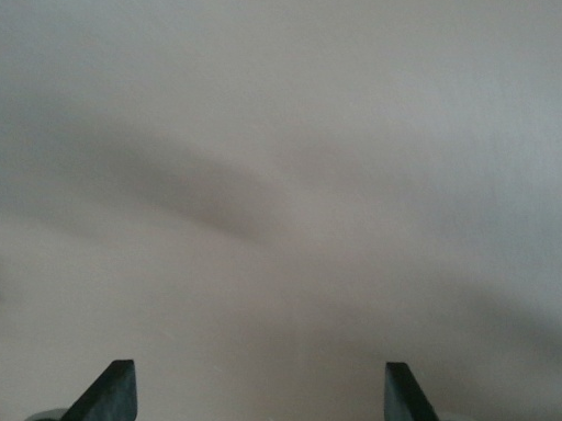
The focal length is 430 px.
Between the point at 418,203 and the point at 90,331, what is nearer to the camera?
the point at 418,203

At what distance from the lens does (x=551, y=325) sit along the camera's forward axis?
28.5 cm

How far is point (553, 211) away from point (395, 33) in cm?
14.6

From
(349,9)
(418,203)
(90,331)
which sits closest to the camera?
(349,9)

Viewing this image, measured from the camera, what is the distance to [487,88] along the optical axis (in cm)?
23.8

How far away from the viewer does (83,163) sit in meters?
0.26

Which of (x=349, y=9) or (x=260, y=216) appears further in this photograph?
(x=260, y=216)

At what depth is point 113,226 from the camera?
26.7 centimetres

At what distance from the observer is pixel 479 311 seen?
28.2 cm

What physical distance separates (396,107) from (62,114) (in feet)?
0.63

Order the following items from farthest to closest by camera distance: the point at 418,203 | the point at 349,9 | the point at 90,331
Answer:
the point at 90,331, the point at 418,203, the point at 349,9

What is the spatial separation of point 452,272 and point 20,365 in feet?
1.01

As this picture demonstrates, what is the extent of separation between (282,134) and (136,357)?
7.35 inches

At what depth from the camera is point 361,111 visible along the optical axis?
0.24m

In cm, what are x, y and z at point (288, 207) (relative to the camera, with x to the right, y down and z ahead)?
(0.4, -0.2, 26.2)

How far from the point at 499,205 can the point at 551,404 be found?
168mm

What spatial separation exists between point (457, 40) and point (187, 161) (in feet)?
0.54

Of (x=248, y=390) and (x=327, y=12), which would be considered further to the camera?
(x=248, y=390)

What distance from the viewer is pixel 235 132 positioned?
0.816ft

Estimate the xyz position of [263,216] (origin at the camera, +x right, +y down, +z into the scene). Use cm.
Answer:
(-1.0, 0.4, 26.4)

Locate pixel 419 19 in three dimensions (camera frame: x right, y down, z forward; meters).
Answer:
(0.074, -0.102, 0.229)

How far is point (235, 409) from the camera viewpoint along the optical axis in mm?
310

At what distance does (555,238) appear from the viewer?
0.27 meters
